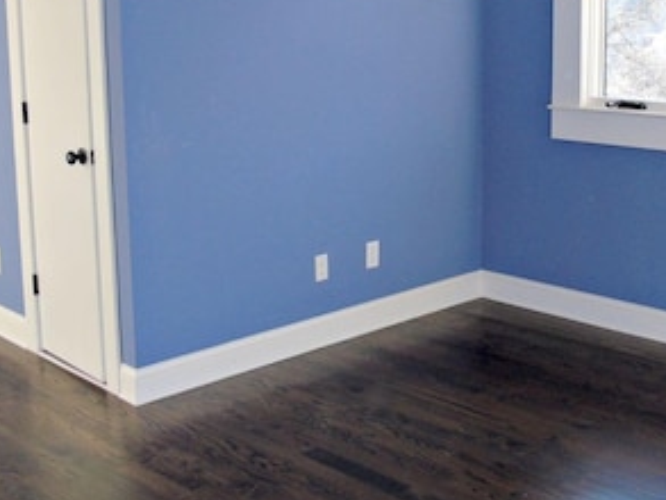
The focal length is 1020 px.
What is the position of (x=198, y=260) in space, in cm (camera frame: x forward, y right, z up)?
(400, -52, -4)

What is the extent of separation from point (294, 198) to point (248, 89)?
1.72ft

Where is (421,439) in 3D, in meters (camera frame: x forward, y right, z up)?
(3.59, 0.31, -0.65)

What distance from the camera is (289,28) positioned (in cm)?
412

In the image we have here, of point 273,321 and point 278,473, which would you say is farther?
point 273,321

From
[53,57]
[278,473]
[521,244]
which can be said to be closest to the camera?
[278,473]

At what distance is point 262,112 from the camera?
4.09 meters

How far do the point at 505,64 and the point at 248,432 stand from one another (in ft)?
7.43

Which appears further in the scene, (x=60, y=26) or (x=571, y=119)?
(x=571, y=119)

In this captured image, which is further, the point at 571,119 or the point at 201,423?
the point at 571,119

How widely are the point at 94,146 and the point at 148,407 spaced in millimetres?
995

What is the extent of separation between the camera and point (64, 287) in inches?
166

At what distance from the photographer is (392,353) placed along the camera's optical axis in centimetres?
442

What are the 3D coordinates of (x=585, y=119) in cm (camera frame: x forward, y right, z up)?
(456, 114, 59)

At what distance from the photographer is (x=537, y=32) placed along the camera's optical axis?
4703 mm

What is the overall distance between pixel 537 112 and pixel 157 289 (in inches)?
79.9

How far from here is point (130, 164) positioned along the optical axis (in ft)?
12.2

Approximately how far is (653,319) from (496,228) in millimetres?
926

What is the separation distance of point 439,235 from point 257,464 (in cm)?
188

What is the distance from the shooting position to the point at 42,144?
419 centimetres

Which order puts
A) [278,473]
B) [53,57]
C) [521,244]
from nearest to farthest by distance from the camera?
[278,473] < [53,57] < [521,244]

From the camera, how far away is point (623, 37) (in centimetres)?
448

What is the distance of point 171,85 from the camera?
12.4ft
